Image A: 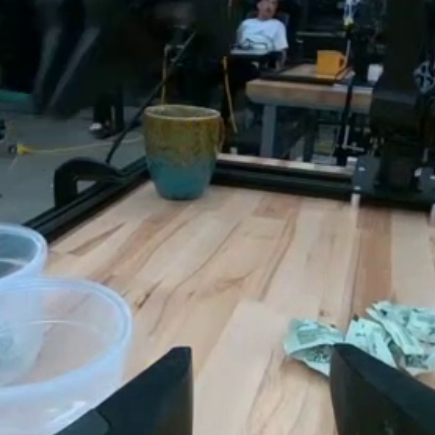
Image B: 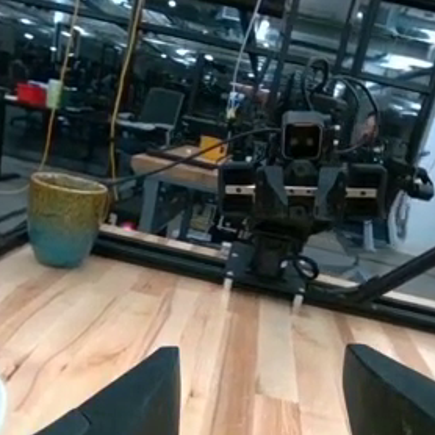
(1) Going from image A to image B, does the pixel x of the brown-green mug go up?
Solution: no
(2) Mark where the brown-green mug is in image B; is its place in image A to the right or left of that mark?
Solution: right
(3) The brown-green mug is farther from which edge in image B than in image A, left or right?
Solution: right
